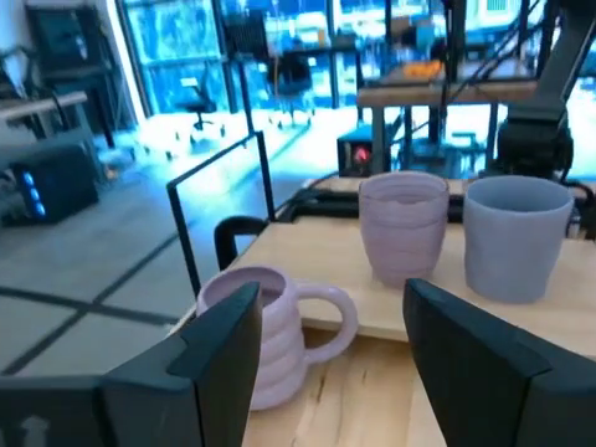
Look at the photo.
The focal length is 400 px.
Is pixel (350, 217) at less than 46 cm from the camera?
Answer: No.
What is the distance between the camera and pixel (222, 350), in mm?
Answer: 68 mm.
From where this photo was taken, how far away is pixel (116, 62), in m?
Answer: 3.930 m.
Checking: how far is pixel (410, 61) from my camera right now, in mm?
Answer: 2242 mm.
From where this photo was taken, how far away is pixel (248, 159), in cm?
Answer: 379.5 cm.
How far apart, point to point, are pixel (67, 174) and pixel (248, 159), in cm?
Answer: 152.0 cm.
